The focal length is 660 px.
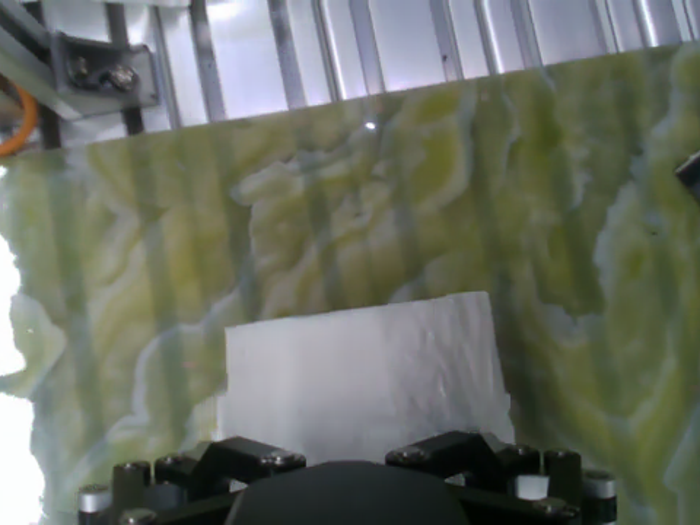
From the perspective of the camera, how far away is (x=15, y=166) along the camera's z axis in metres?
0.315

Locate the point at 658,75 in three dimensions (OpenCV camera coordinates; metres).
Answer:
(0.153, -0.093, 0.326)

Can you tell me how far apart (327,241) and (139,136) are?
10.4 cm

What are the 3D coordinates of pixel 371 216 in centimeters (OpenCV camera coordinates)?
(1.0, -2.2, 31.6)

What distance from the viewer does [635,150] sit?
1.057 feet

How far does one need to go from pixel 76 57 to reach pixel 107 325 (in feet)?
0.399

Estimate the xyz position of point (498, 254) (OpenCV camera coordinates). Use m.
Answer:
(0.071, -0.004, 0.316)

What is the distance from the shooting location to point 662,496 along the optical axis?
30.7 cm

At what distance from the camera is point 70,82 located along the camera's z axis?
0.950 feet

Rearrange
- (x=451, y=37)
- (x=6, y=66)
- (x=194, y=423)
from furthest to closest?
1. (x=451, y=37)
2. (x=194, y=423)
3. (x=6, y=66)

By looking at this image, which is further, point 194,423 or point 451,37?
point 451,37

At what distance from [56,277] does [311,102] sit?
146 mm

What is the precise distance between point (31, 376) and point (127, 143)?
0.384ft

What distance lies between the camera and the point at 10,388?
0.305 metres

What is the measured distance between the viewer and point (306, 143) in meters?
0.319

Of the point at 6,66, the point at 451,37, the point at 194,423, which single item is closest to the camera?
the point at 6,66

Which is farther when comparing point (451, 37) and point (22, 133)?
point (451, 37)

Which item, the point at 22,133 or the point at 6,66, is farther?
the point at 22,133

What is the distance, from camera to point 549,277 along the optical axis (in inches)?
12.42

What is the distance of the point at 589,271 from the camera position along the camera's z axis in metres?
0.316

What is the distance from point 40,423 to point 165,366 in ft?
0.200

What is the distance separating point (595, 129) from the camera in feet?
1.059

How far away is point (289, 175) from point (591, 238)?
0.489 ft
